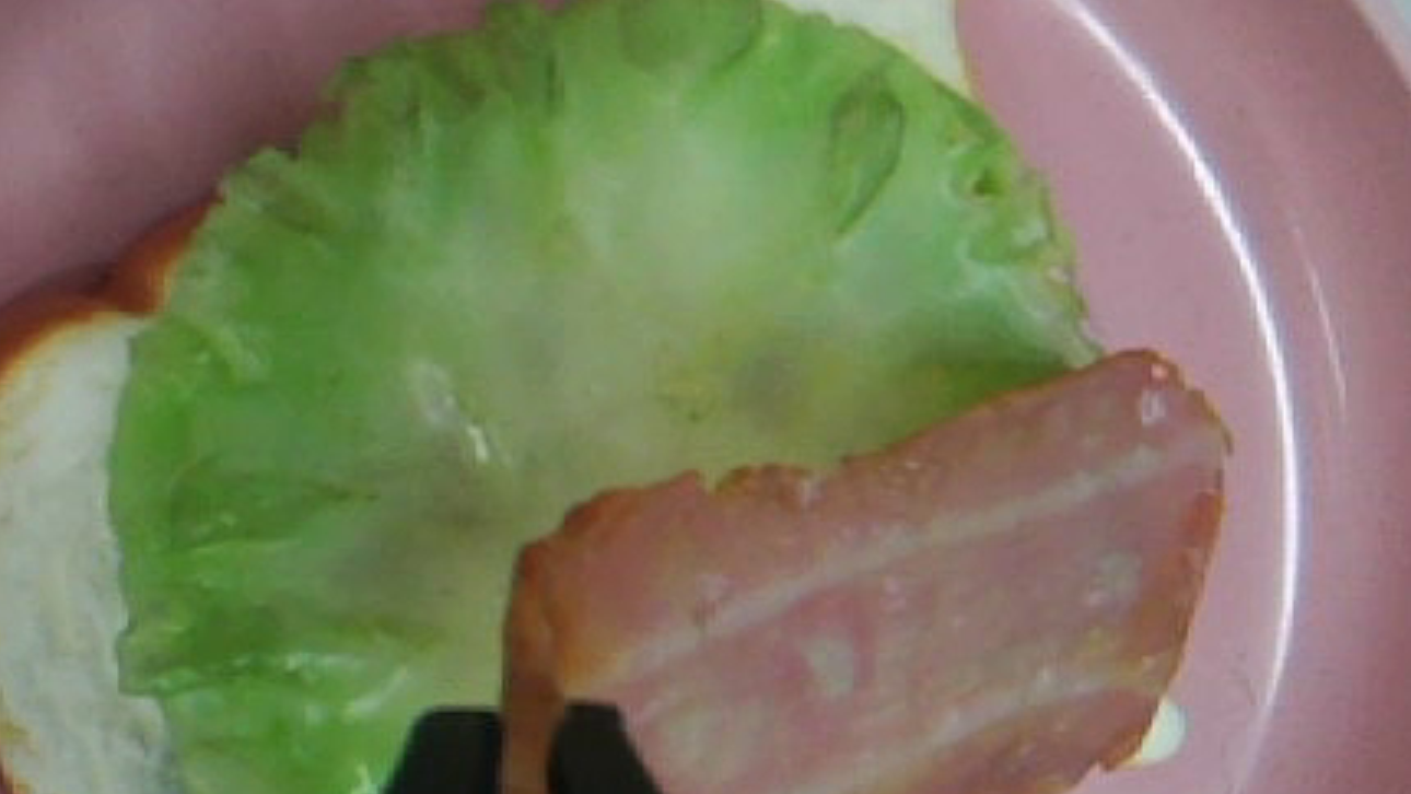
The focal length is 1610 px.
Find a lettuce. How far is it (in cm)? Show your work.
Position in the image: (648, 231)
Edge pixels: (129, 623), (919, 70)
Size in pixels = √((919 − 129)² + (623 − 70)²) = 964 px
Physical size ≈ 10.4 cm
Depth = focal length × physical size ÷ size in pixels = 1610 × 10.4 ÷ 964 = 17.4 cm
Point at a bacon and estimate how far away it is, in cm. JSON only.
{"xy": [881, 647], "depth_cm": 14.3}
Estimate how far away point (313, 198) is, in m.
0.166
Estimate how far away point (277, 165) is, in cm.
16.7
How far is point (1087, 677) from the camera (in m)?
0.157
